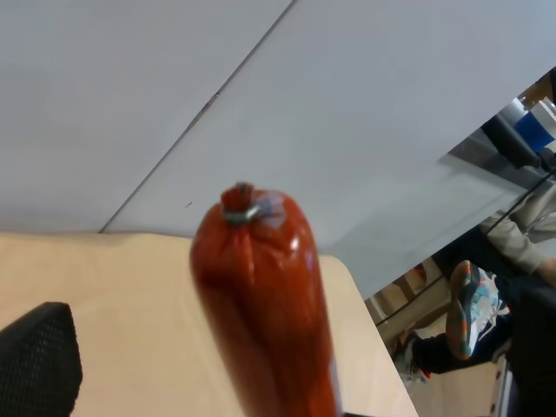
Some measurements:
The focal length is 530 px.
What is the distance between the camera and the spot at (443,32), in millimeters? Approx. 563 millimeters.
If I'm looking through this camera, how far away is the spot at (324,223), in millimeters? Approx. 839 millimeters.
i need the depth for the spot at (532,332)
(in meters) Approx. 0.112 meters.
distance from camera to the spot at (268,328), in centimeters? Approx. 11.1 centimeters.
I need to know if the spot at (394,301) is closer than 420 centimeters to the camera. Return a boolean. True
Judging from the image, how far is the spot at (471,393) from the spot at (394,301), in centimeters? Approx. 46.4 centimeters.
